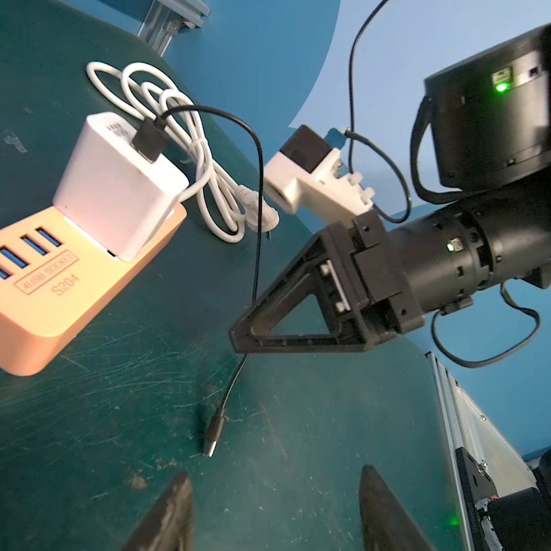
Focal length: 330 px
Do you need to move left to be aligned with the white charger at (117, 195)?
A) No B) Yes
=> B
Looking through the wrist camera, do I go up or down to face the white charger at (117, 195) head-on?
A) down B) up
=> B
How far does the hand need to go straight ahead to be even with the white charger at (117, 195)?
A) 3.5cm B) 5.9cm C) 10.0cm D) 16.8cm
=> C
